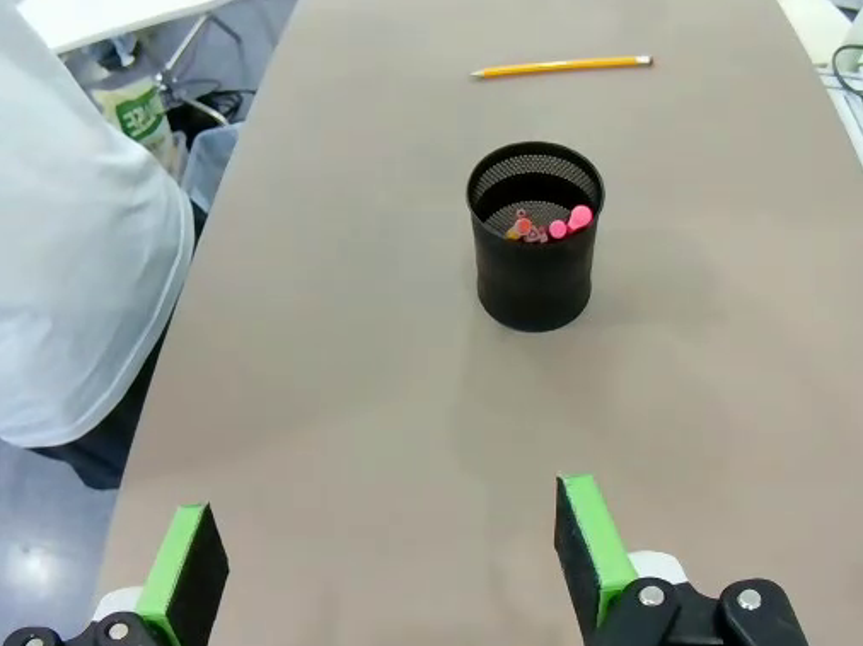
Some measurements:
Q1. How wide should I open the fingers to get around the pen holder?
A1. Something like 2.8 inches.

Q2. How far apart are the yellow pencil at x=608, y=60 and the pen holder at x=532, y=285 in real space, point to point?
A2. Roughly 12.4 inches.

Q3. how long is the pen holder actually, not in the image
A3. It's 5.0 inches long.

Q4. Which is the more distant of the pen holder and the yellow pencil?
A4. I think the yellow pencil.

